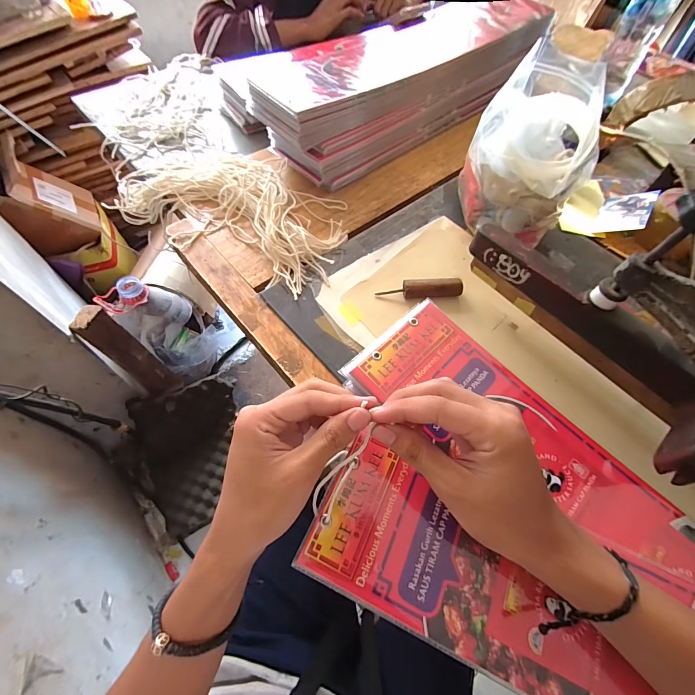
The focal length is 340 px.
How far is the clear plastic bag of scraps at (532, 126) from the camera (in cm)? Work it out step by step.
Edges: (580, 58), (473, 232)
Real size ≈ 24.0 cm
Apparent size = √((580 - 473)² + (232 - 58)²) = 204 px
Depth = focal length × real size / apparent size = 340 × 24.0 / 204 = 40.0 cm
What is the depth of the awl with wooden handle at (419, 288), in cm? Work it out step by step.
Edges: (375, 293), (463, 289)
Real size ≈ 9.9 cm
Apparent size = √((463 - 375)² + (293 - 289)²) = 88 px
Depth = focal length × real size / apparent size = 340 × 9.9 / 88 = 38.2 cm
